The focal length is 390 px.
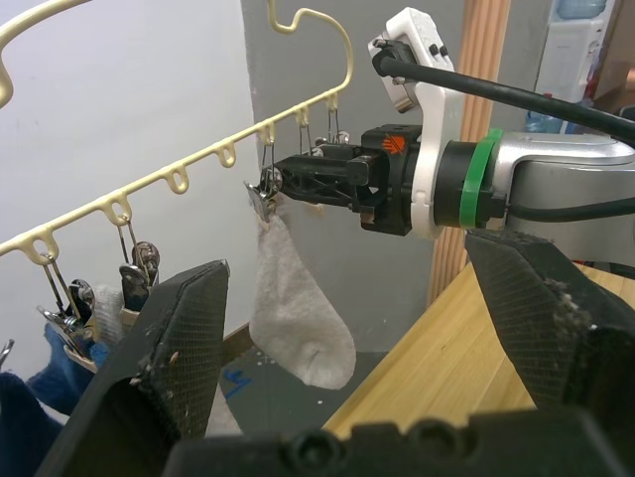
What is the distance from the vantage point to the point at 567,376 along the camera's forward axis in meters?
0.066

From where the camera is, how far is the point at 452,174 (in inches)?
7.39

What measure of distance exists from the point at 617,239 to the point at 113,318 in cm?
23.4

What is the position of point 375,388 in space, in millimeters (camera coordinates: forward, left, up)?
(348, -51, -132)

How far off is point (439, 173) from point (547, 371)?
0.133 meters

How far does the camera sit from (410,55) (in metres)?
0.180

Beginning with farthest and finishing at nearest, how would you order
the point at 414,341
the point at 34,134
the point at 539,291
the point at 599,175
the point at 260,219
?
the point at 34,134 > the point at 414,341 > the point at 260,219 > the point at 599,175 > the point at 539,291

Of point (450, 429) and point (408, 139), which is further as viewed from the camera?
point (408, 139)

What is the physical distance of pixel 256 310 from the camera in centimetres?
25.1

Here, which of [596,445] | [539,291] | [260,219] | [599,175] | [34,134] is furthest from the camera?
[34,134]

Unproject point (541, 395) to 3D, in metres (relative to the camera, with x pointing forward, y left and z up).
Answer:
(0.074, -0.043, -0.030)

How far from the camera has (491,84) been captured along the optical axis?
14.9cm

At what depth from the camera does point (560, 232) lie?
176 mm

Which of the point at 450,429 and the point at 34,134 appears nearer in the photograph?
the point at 450,429

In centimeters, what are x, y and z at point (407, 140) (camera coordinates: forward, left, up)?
(19.7, -4.5, 4.9)

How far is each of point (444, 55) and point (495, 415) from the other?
0.602 feet

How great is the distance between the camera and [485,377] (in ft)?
1.167

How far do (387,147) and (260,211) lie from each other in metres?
0.079

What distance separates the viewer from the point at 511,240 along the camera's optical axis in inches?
3.39

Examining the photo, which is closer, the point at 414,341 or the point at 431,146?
the point at 431,146

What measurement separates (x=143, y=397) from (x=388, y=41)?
176 millimetres

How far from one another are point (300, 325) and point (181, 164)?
124 mm

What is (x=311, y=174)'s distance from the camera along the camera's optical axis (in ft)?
0.696
